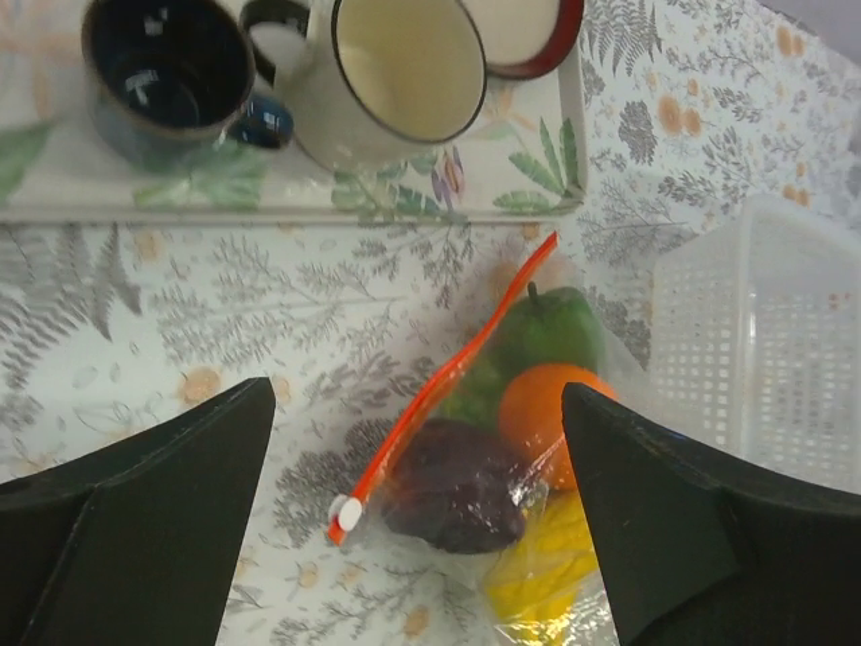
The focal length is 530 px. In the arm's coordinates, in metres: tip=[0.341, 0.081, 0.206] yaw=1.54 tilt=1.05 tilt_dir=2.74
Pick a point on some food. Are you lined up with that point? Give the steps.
Food: at (530, 409)
Where the gripper would land if lowered straight down: (247, 375)
Error right in the image ≈ 0.137 m
Error up in the image ≈ -0.019 m
Image right, in the arm's axes = (cos(yaw), sin(yaw)) = (cos(1.54), sin(1.54)) = (0.031, 1.000)
Image up, in the arm's axes = (-sin(yaw), cos(yaw)) = (-1.000, 0.031)
Move = error right × image right + error up × image up = 0.137 × (0.031, 1.000) + (-0.019) × (-1.000, 0.031) = (0.023, 0.136) m
Goal = tip + move = (0.341, 0.081) + (0.023, 0.136) = (0.364, 0.217) m
Length of the move = √(0.023² + 0.136²) = 0.138 m
Lined up (within 0.02 m)? 0.138 ≥ 0.02, so no
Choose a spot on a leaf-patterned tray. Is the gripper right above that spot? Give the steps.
Leaf-patterned tray: at (518, 167)
Where the gripper would land if lowered straight down: (247, 375)
Error right in the image ≈ 0.202 m
Error up in the image ≈ 0.161 m
Image right, in the arm's axes = (cos(yaw), sin(yaw)) = (cos(1.54), sin(1.54)) = (0.031, 1.000)
Image up, in the arm's axes = (-sin(yaw), cos(yaw)) = (-1.000, 0.031)
Move = error right × image right + error up × image up = 0.202 × (0.031, 1.000) + 0.161 × (-1.000, 0.031) = (-0.155, 0.207) m
Goal = tip + move = (0.341, 0.081) + (-0.155, 0.207) = (0.186, 0.288) m
Length of the move = √((-0.155)² + 0.207²) = 0.259 m
Lined up (within 0.02 m)? 0.259 ≥ 0.02, so no
